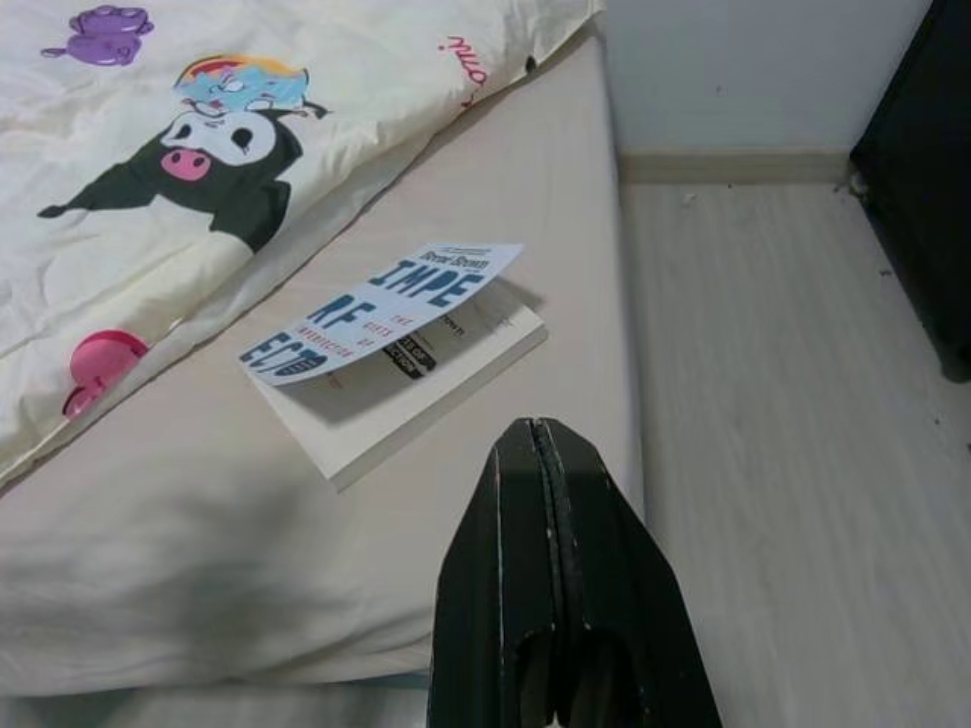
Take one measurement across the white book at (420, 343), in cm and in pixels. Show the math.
Actual size ≈ 20.0 cm
Edge pixels: (295, 436), (501, 284)
Apparent size = √((501 − 295)² + (436 − 284)²) = 256 px
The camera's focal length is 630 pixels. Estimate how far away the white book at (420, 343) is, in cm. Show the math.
Depth = focal length × actual size / apparent size = 630 × 20.0 / 256 = 49.2 cm
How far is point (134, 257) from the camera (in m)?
0.484
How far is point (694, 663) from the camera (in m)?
0.067
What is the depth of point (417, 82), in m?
0.616
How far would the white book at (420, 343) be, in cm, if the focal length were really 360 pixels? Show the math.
Depth = focal length × actual size / apparent size = 360 × 20.0 / 256 = 28.1 cm
